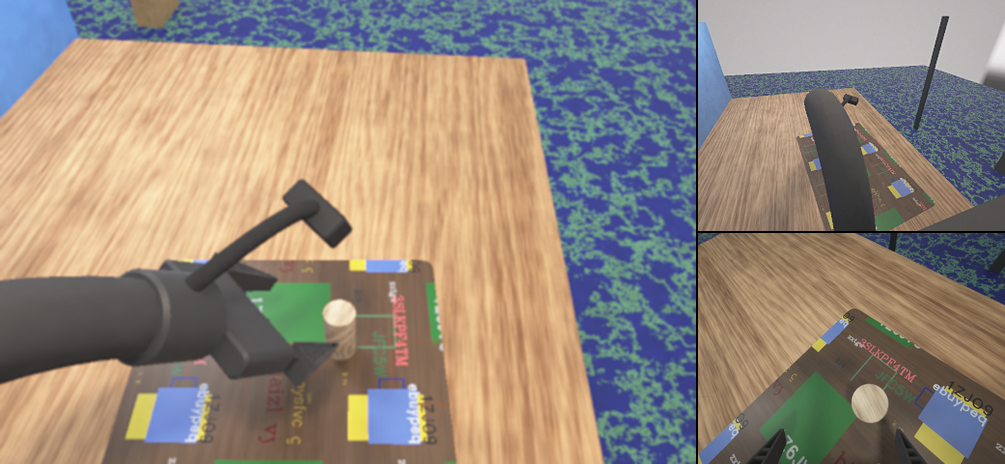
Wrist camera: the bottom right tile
- the cylinder located at [869, 403] z-depth (mm): 123
- pixel [811, 369] camera range (mm): 208
- viewer distance to pixel [850, 331] (mm): 228
